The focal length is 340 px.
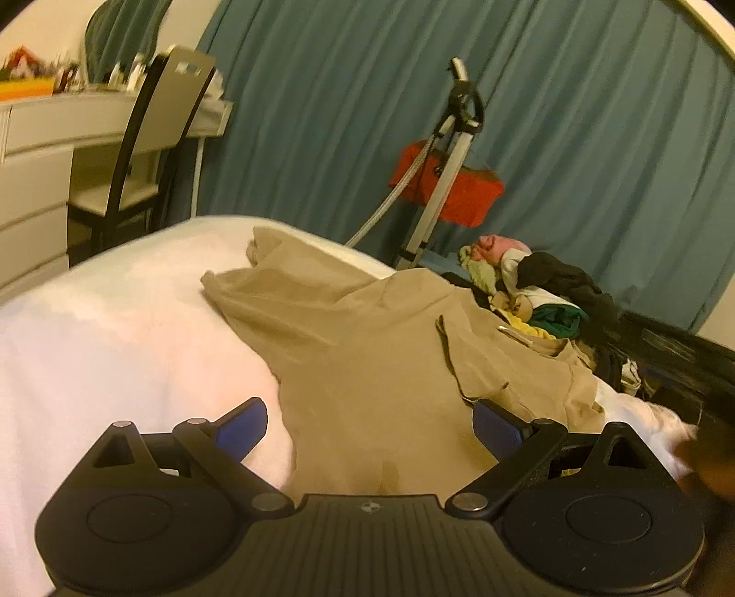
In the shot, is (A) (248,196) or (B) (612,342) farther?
(A) (248,196)

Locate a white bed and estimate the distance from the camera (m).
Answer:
(115, 321), 0.238 m

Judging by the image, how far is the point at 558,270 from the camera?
1008 millimetres

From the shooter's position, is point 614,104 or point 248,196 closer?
point 614,104

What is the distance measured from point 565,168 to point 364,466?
1465 mm

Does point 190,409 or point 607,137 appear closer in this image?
point 190,409

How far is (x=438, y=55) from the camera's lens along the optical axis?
1132 millimetres

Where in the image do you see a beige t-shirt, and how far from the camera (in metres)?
[368,340], 0.331 metres

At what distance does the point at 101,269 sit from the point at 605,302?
4.263ft

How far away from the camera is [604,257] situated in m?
1.284

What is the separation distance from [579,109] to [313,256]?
139.3cm

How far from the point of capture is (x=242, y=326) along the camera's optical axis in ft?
0.983

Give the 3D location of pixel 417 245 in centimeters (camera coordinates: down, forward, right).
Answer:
(-20.1, 100.5, 14.6)

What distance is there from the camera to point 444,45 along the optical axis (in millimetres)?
1102

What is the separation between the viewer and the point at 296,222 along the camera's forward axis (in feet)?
5.285

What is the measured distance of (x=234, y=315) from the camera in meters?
0.303

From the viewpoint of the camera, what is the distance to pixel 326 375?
28.6 centimetres

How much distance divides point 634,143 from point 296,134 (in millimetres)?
1554

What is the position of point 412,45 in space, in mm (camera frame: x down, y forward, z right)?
(-1147, 1136, 189)
